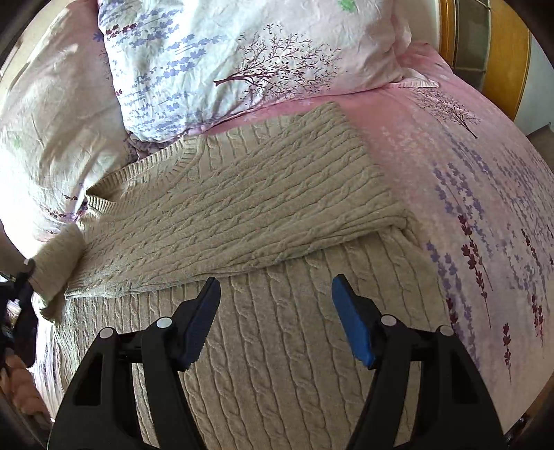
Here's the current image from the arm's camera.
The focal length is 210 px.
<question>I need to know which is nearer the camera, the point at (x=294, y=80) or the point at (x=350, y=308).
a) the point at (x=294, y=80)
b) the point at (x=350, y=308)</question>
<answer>b) the point at (x=350, y=308)</answer>
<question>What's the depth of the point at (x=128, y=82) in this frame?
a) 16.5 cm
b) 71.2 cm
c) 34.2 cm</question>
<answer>a) 16.5 cm</answer>
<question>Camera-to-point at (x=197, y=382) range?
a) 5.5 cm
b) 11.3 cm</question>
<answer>b) 11.3 cm</answer>
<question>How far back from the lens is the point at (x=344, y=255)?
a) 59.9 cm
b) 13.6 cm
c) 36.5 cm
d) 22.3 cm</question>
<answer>b) 13.6 cm</answer>
